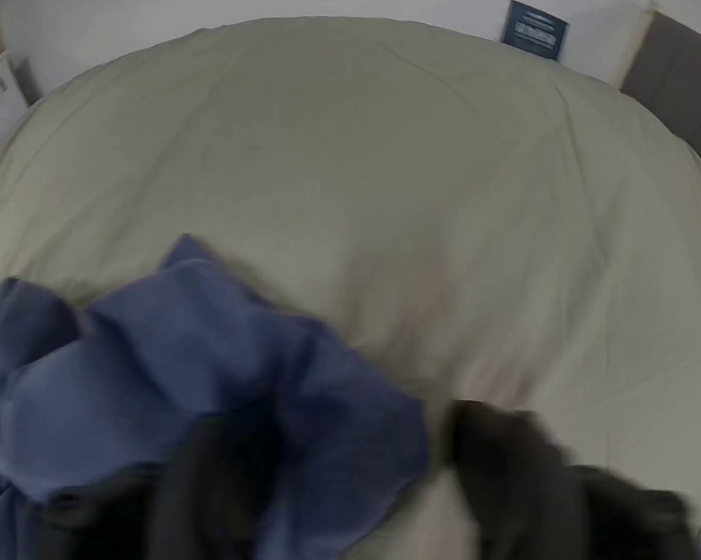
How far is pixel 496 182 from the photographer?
155 millimetres

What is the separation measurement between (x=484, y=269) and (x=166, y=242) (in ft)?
0.55

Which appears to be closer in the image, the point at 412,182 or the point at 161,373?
the point at 161,373

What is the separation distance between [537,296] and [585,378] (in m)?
0.05

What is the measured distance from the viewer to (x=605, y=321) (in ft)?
0.37

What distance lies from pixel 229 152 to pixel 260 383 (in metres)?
0.15

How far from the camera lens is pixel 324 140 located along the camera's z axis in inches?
6.88

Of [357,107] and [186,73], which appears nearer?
[357,107]

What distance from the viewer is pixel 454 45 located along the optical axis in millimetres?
323

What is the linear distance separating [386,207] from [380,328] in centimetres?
6.5

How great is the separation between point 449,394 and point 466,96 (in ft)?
0.82

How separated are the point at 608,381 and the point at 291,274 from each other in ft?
0.54

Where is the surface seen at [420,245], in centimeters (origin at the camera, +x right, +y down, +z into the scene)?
(3.3, -1.6, 13.4)

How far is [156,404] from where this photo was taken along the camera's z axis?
4.06 inches

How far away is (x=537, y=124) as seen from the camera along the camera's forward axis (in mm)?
194

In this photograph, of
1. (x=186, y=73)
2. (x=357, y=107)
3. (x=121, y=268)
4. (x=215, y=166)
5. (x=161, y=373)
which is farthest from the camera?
(x=186, y=73)

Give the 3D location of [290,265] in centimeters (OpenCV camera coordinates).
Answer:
(-2.8, -0.7, 13.0)

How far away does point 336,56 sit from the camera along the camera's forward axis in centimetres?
26.9

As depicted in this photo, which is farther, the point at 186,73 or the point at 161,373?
the point at 186,73

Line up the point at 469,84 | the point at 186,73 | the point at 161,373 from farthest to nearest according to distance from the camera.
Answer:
the point at 186,73, the point at 469,84, the point at 161,373

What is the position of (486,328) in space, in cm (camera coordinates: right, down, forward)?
(5.9, 2.1, 11.4)

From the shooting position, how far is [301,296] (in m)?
0.12

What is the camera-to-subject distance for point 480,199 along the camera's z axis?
0.485ft
